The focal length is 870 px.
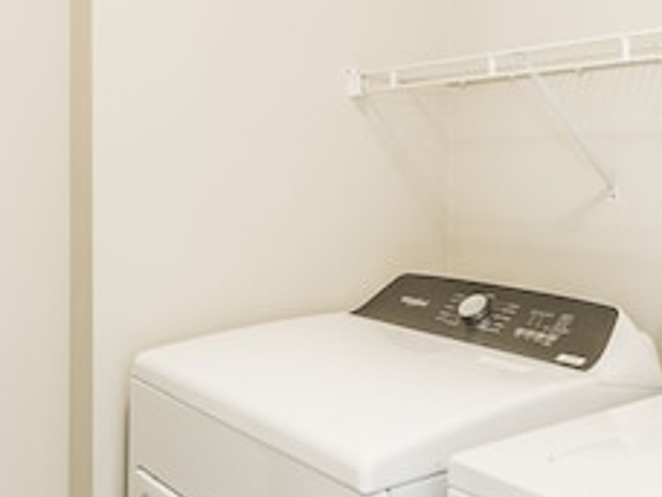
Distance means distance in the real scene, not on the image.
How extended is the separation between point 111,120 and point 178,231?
0.84 feet

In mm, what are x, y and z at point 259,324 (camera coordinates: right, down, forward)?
(-145, 150, 1845)

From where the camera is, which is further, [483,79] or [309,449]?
[483,79]

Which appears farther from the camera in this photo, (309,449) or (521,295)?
(521,295)

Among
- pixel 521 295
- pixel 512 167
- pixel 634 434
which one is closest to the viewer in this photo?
pixel 634 434

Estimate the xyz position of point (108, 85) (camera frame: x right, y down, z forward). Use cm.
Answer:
(-41, -31, 162)

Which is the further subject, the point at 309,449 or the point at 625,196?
the point at 625,196

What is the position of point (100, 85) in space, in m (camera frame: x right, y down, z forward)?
(-0.43, -0.31, 1.61)

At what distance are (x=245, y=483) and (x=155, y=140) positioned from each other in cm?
69

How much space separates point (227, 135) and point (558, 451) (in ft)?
3.19

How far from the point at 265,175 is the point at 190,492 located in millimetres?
671

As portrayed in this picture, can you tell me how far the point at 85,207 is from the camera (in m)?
1.66

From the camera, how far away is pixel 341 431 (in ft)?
3.90

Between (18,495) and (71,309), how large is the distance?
0.36 meters

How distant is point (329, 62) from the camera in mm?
1928

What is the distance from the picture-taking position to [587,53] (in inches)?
67.3

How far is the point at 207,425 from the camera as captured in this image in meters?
1.42

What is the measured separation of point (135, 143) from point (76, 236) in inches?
8.4

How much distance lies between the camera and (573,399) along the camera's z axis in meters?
1.36

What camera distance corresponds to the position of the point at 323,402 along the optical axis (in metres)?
1.31

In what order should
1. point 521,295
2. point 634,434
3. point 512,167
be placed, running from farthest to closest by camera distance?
point 512,167 > point 521,295 > point 634,434

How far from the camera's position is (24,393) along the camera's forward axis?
5.64 feet

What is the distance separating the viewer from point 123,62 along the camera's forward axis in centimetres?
163
